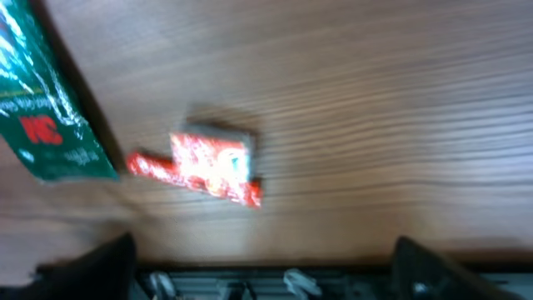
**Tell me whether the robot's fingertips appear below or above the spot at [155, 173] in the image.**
Below.

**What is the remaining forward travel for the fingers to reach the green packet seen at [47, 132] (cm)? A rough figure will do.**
20cm.

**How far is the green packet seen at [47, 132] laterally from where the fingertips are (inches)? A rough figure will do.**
Left: 9in.

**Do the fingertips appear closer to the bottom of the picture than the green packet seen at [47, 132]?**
Yes.

